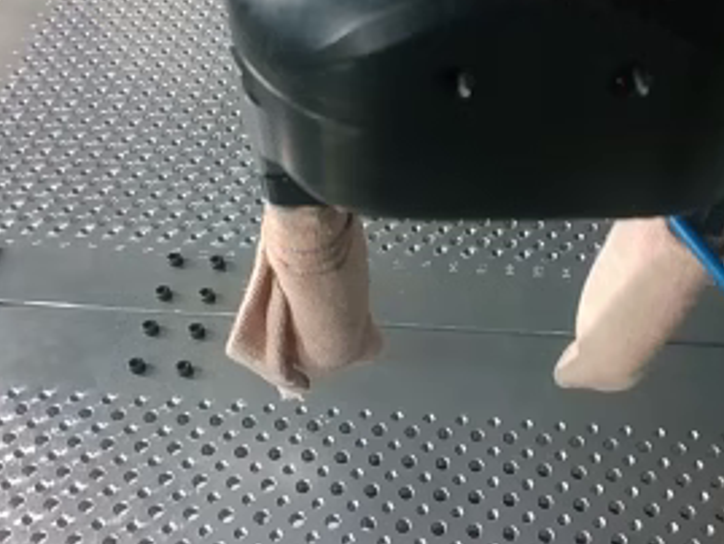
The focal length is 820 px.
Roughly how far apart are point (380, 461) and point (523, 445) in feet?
0.28

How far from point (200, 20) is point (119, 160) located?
19.7cm

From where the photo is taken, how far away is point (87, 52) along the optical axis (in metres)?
0.76

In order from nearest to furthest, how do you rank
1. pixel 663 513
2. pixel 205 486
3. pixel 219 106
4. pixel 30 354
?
pixel 663 513, pixel 205 486, pixel 30 354, pixel 219 106

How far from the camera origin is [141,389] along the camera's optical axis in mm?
524

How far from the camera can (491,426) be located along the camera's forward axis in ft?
1.60

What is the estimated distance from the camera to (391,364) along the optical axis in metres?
0.52

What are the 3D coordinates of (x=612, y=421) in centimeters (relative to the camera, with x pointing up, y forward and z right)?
(-9.1, 48.6, 15.2)

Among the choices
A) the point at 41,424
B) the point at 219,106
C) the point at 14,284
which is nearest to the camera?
the point at 41,424

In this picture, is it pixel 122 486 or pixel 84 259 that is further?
pixel 84 259

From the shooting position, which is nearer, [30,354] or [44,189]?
[30,354]

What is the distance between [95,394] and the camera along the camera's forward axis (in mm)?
523

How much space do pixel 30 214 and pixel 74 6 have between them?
0.904ft

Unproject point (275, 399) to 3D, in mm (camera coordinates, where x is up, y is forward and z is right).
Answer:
(-79, 512, -53)

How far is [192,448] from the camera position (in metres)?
0.49

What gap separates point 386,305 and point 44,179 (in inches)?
11.53

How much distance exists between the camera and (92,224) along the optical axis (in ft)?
2.03

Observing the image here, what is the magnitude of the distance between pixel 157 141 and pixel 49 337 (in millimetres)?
197

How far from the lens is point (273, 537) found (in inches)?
17.84

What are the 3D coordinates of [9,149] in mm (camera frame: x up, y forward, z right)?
(97, 680, -278)

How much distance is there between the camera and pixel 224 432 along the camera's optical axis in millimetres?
499

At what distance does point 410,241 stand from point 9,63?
16.19 inches

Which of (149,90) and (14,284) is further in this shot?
(149,90)
